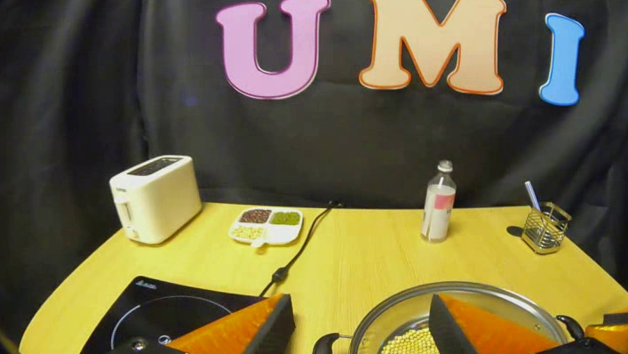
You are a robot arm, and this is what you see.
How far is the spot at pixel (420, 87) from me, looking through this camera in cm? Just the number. 58.2
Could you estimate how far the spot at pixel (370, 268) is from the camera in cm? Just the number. 48.7
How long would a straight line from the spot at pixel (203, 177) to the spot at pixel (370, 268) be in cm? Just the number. 58.6
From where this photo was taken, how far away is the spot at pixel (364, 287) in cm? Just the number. 43.7
